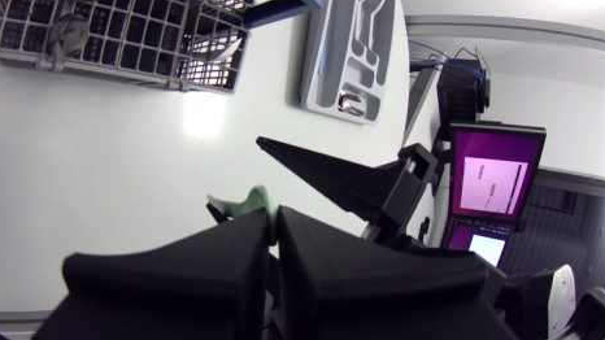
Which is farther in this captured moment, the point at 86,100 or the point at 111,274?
the point at 86,100

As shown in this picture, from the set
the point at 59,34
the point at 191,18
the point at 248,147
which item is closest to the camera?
the point at 59,34

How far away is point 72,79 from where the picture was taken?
0.22m

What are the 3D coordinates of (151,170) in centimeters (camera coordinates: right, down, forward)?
(-17.8, 0.4, 31.6)

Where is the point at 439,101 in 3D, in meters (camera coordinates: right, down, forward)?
(0.671, -0.312, 1.293)

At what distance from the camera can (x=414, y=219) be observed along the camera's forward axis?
1.32m

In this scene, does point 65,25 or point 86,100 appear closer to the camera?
point 65,25

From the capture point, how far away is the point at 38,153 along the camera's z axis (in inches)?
8.08

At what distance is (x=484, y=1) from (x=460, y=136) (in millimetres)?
587

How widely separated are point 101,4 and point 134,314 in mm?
195

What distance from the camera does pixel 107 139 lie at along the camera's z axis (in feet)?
0.87

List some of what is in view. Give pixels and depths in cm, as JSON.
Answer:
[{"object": "pale drawer organizer", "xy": [351, 17], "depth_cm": 49.5}]

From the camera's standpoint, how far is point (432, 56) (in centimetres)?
143.9

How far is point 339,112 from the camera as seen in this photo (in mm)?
547

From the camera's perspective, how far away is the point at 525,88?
161.5 cm

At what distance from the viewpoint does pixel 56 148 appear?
22.1 cm

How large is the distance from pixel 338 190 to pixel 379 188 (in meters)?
0.02

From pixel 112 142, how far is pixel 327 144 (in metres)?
0.41
